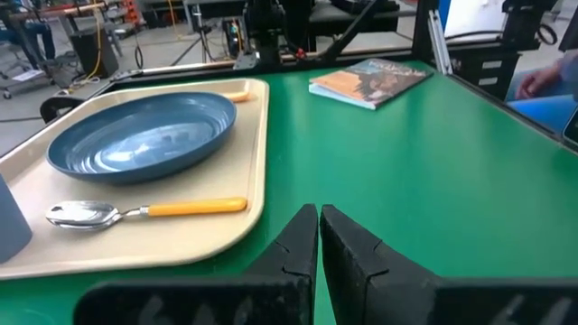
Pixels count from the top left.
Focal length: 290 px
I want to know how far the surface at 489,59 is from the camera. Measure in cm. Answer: approximately 73.3 cm
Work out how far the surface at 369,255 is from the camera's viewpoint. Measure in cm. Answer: approximately 6.7 cm
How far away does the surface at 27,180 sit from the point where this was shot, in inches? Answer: approximately 15.6 in
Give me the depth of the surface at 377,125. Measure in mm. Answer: approximately 451 mm
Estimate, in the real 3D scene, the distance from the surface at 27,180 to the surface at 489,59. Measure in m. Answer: approximately 0.971 m
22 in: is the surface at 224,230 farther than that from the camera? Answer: no
